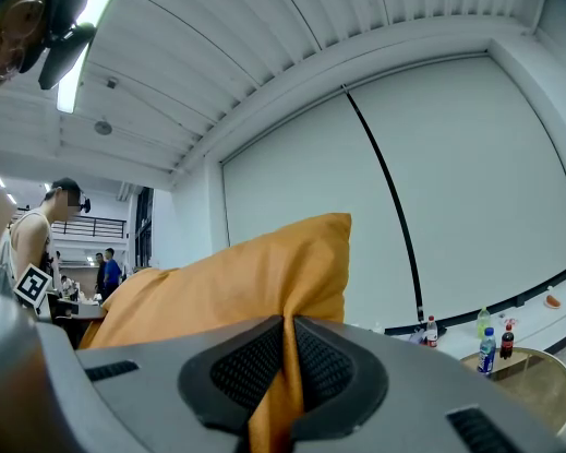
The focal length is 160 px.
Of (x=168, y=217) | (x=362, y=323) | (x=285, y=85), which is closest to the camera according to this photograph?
(x=362, y=323)

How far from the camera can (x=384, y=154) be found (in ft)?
3.544

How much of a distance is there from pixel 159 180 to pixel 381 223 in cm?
317.7

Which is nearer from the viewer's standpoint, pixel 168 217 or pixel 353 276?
pixel 353 276

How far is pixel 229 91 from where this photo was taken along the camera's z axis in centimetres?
147.5

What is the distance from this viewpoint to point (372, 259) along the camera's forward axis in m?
1.064

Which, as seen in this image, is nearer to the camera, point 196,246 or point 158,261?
point 196,246

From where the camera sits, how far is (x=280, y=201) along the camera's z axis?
1549 millimetres

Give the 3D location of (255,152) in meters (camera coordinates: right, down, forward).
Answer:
(-0.318, -0.863, 1.823)

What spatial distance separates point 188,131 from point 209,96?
23.94 inches

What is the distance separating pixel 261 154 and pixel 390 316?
193.7cm

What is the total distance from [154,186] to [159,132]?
39.53 inches

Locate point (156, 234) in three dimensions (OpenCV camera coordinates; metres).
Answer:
(-2.550, 0.128, 2.862)

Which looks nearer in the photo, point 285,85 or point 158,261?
point 285,85

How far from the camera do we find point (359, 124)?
3.943 ft

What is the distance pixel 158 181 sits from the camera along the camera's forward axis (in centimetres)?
237.8

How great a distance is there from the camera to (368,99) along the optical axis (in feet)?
3.834

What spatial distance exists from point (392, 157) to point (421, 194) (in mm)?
349

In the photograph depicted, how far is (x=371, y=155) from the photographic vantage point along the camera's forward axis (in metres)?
1.134

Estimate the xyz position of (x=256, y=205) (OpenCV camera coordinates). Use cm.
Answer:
(-27.5, -21.8, 171.3)

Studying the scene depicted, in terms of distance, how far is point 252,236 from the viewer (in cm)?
170.0

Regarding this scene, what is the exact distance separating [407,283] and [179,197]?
300.5 centimetres

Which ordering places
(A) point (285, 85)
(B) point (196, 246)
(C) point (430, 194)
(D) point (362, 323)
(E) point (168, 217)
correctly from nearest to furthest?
(C) point (430, 194) → (D) point (362, 323) → (A) point (285, 85) → (B) point (196, 246) → (E) point (168, 217)
